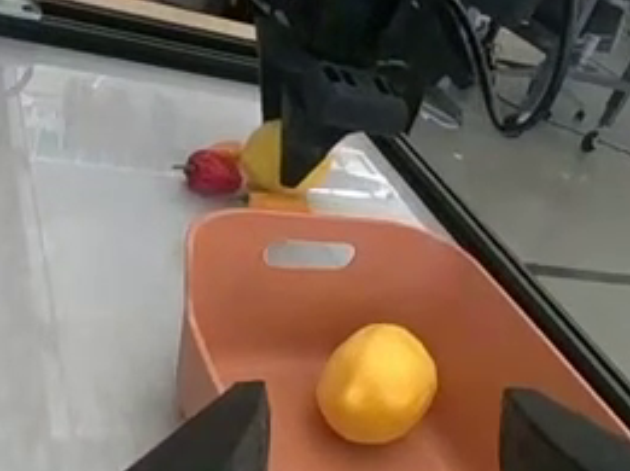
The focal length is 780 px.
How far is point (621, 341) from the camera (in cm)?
252.4
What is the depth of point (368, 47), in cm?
46.4
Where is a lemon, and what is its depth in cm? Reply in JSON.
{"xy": [261, 150], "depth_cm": 51.1}
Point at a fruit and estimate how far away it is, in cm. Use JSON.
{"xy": [380, 373], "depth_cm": 33.4}
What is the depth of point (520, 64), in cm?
435.1
